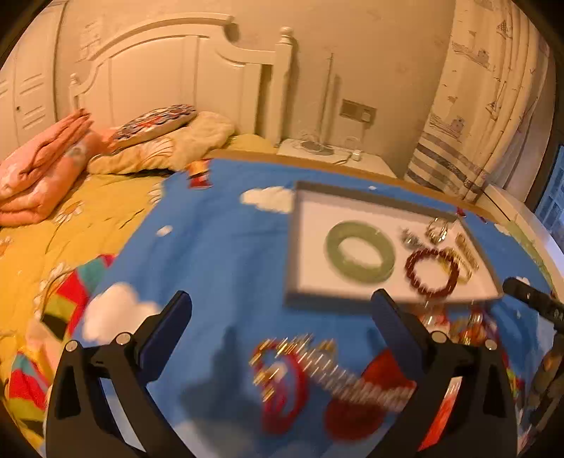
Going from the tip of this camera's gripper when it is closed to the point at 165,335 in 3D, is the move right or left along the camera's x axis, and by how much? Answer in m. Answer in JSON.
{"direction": "left", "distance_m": 0.050}

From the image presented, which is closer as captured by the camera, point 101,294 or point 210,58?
point 101,294

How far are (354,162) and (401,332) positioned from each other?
2.944 ft

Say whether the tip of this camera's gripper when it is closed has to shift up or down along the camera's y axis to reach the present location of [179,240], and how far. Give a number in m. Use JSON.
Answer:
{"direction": "up", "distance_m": 0.025}

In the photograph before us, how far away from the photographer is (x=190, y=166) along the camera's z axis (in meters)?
0.354

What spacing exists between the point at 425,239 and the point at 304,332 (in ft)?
0.767

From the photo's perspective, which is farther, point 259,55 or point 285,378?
point 259,55

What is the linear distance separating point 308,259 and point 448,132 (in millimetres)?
828

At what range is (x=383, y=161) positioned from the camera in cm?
96.5

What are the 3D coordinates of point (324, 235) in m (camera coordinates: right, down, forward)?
(0.051, 0.004, 0.249)

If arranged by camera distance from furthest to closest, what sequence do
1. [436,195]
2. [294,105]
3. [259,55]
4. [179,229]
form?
1. [294,105]
2. [259,55]
3. [436,195]
4. [179,229]

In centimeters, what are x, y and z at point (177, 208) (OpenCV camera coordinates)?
(-13.0, -2.9, 25.1)

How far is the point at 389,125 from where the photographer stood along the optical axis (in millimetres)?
904

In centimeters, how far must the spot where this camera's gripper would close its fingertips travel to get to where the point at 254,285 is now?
6.4

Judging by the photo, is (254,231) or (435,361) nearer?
(435,361)

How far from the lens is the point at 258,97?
34.08 inches

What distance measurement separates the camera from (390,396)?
113 mm

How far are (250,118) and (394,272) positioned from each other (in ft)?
3.180

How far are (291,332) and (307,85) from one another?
3.381 feet

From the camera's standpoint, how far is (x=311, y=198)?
29.4cm

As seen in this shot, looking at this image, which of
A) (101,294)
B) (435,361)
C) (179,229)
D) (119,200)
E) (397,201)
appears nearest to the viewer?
(435,361)

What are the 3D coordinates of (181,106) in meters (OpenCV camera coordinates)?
(-0.432, -0.545, 0.756)

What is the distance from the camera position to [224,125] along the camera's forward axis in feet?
2.812

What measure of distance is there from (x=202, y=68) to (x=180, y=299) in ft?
3.622

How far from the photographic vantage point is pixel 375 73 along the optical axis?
74.7cm

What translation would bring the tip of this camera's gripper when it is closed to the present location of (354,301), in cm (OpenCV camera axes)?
(5.7, 2.0, 2.6)

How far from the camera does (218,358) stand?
0.439ft
